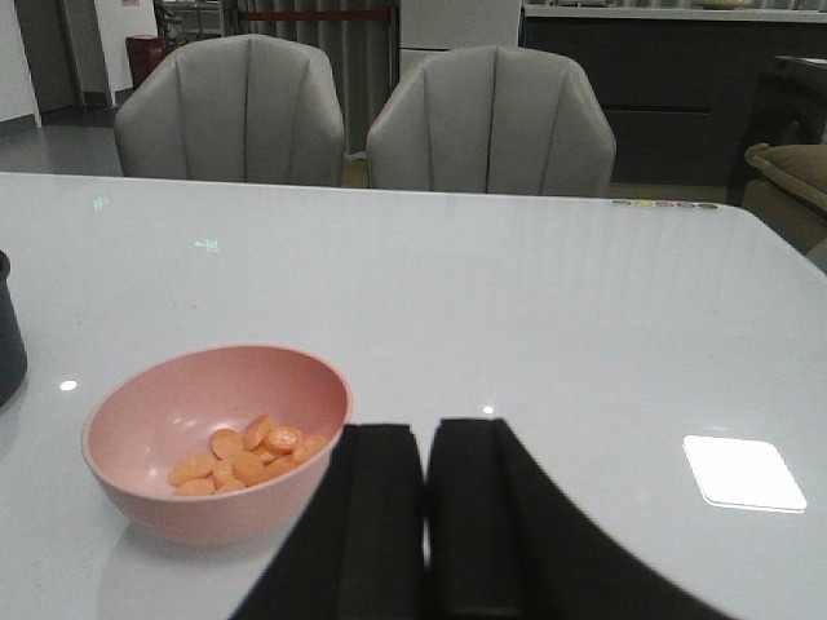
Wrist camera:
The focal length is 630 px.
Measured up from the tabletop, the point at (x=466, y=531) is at 8 inches.
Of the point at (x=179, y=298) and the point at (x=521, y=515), the point at (x=179, y=298) is lower.
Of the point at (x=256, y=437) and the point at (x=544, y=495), the point at (x=256, y=437) is lower.
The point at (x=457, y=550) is 8 inches above the tabletop.
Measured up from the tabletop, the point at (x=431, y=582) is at 7 inches.
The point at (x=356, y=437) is 7 inches above the tabletop.
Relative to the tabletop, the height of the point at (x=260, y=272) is 0 inches.
